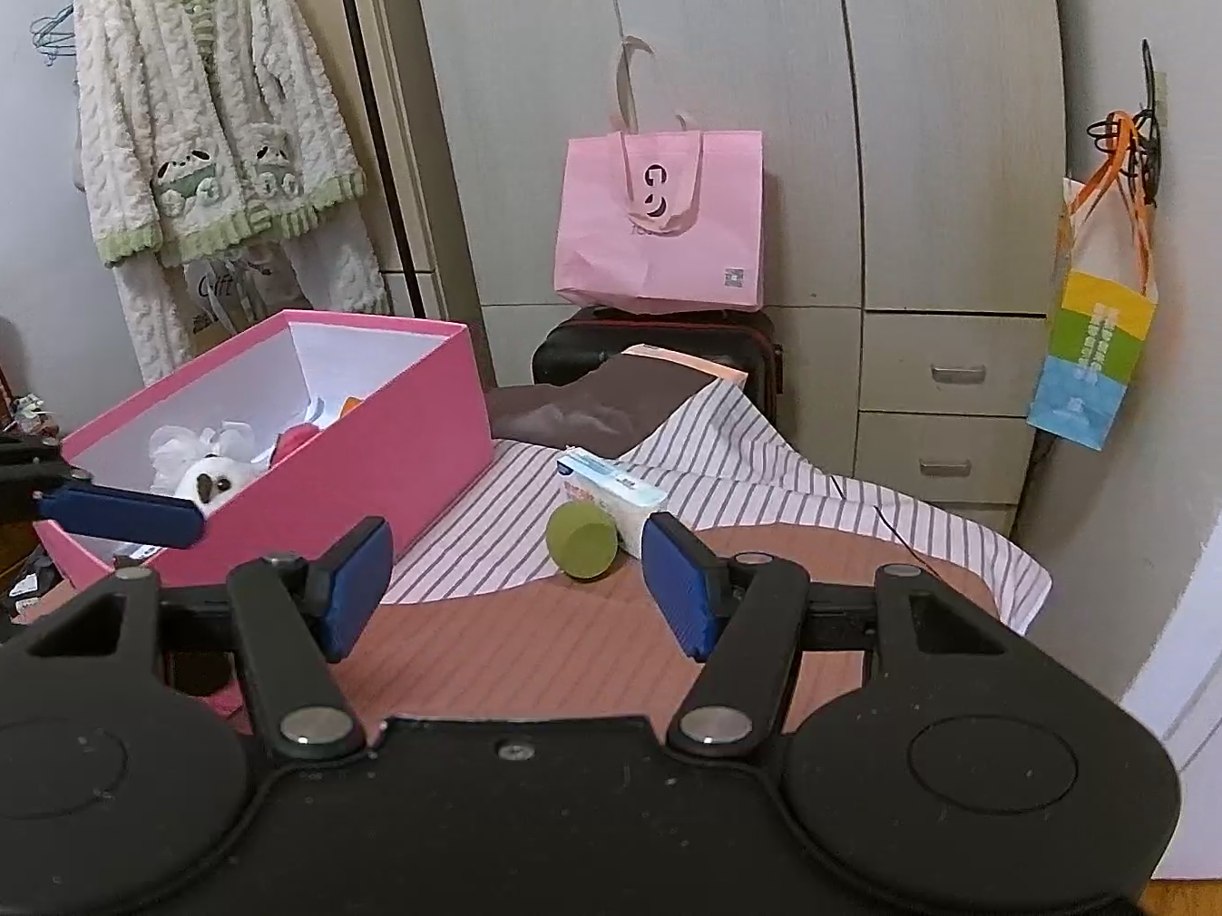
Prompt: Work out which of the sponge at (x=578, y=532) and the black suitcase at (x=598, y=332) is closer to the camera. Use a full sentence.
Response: Depth-wise, of the sponge at (x=578, y=532) and the black suitcase at (x=598, y=332), the nearer is the sponge.

